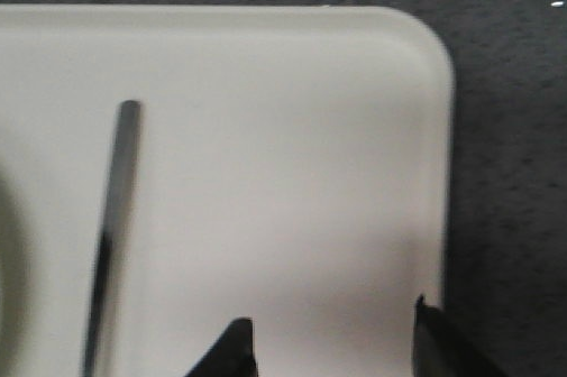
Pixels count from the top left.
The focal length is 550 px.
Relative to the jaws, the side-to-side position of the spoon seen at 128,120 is 8.7 cm to the left.
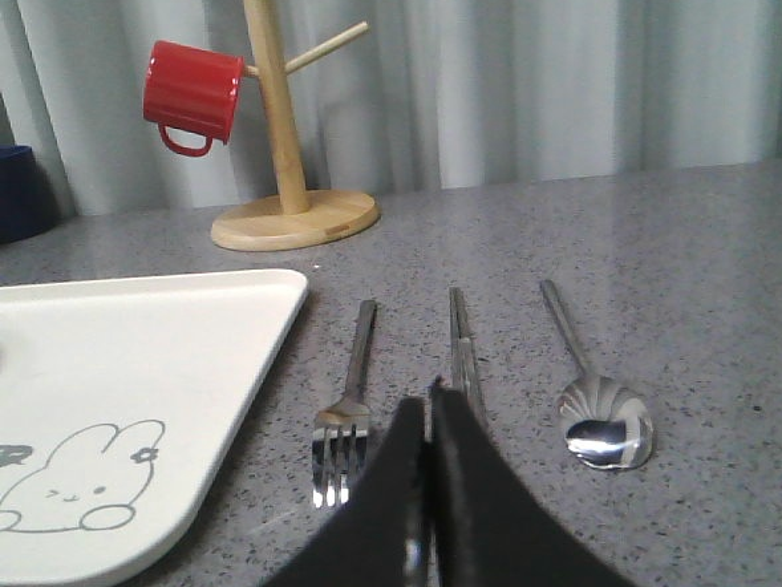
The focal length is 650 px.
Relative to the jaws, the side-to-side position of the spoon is 7.2 cm to the right.
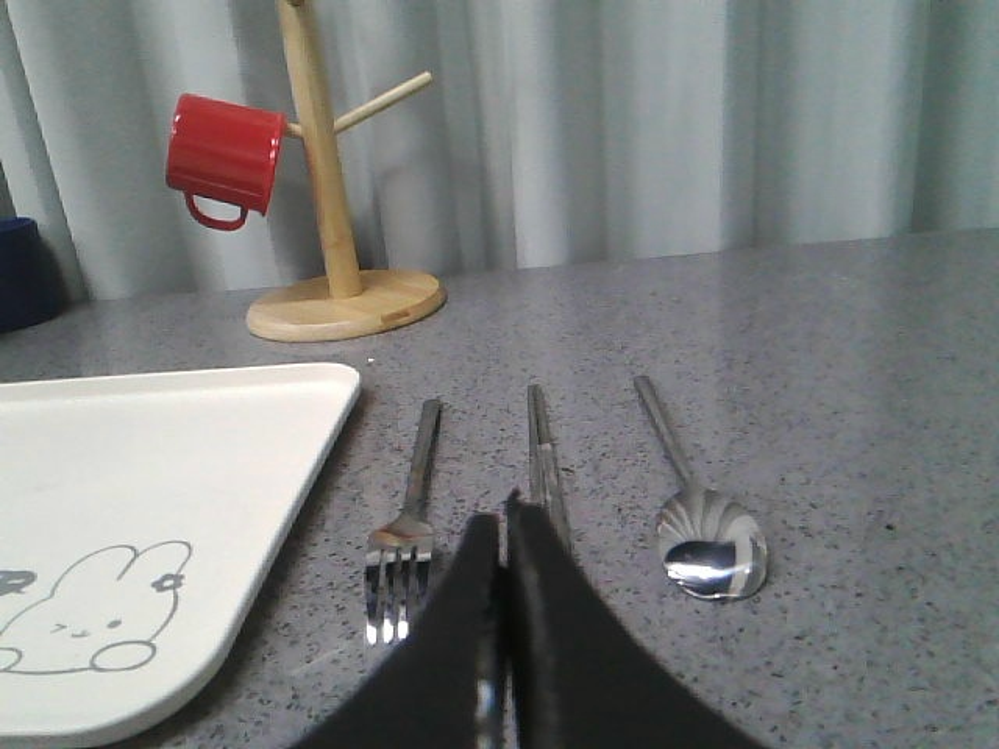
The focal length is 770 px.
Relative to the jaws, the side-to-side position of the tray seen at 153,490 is 16.0 cm to the left.
